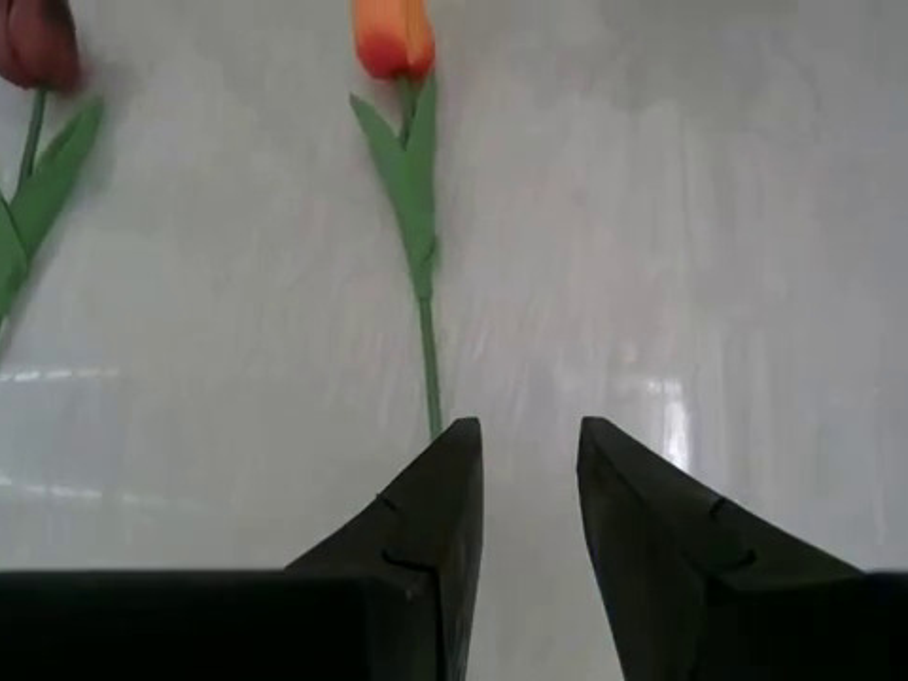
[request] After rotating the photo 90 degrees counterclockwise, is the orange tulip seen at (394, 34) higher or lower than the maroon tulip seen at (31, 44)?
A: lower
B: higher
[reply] B
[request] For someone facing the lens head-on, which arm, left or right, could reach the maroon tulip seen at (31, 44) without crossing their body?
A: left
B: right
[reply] B
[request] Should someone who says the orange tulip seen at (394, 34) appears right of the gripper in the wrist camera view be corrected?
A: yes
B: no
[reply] A
